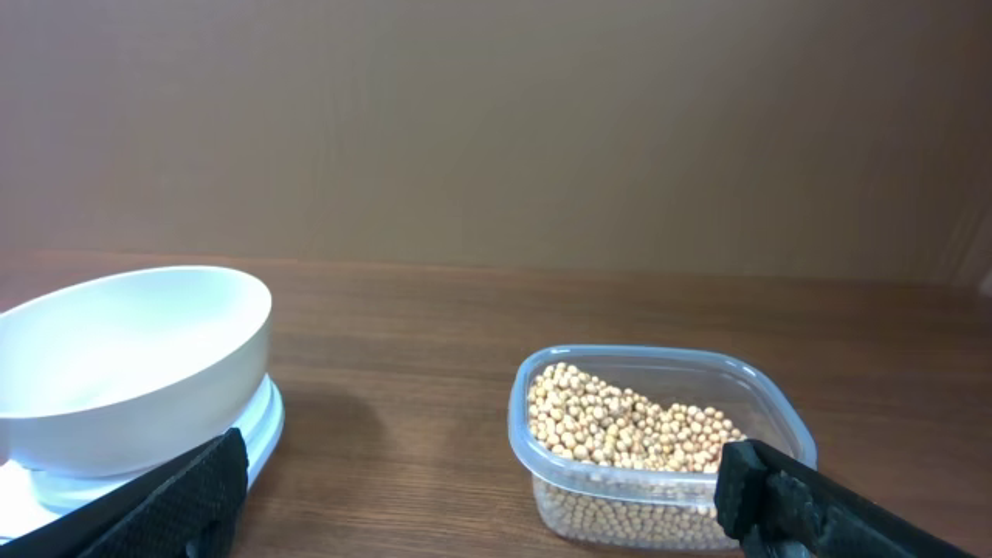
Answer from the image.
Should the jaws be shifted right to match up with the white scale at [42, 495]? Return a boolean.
false

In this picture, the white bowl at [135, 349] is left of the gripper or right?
left

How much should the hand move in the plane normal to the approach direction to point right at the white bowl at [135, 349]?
left 0.26 m; down 0.13 m

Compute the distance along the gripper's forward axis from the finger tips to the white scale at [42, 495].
~0.13 m

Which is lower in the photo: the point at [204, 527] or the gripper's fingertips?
the point at [204, 527]

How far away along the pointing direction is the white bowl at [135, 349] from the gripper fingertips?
~0.23 m

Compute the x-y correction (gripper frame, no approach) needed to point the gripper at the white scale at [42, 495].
left 0.25 m; down 0.15 m

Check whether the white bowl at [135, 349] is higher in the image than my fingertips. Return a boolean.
true

